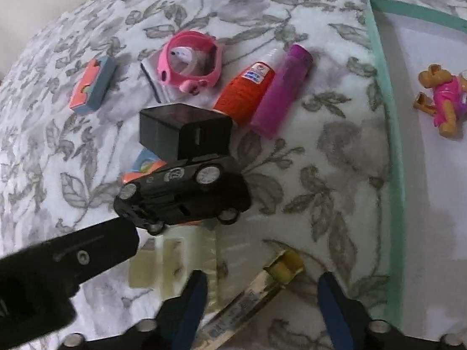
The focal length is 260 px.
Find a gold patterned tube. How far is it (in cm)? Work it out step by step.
Position in the image: (251, 307)
Edge pixels: (238, 294), (256, 313)
Span in pixels = √((256 − 238)² + (313 − 294)²) = 26 px
Physical span ≈ 1.3 cm
Depth = focal length × physical span ÷ span in pixels = 260 × 1.3 ÷ 26 = 13.0 cm
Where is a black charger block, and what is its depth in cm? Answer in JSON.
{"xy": [184, 130], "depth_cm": 12.9}
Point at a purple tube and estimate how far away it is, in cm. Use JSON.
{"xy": [283, 90], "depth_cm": 16.5}
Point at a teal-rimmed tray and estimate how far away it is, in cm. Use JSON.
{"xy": [423, 185], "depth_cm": 14.1}
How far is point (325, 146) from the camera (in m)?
0.161
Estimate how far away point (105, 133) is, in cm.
20.1
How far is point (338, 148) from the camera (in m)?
0.159
